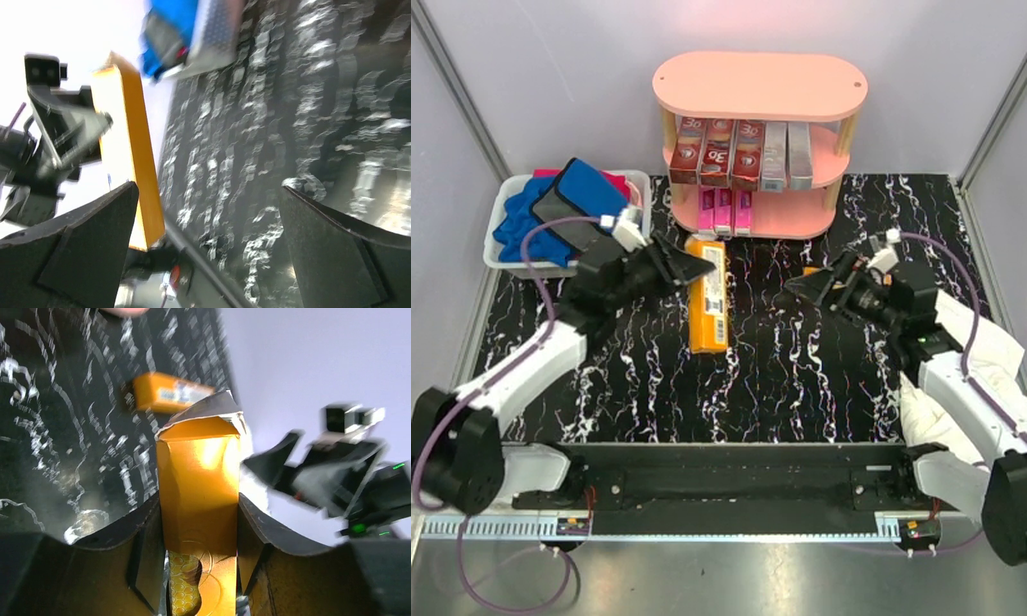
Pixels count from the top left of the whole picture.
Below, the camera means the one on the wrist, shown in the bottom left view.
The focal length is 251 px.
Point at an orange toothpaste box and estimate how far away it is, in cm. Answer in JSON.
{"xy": [198, 468], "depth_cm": 11.1}
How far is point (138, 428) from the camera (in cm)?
39.9
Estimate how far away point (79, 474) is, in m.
0.308
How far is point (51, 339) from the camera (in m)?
0.297
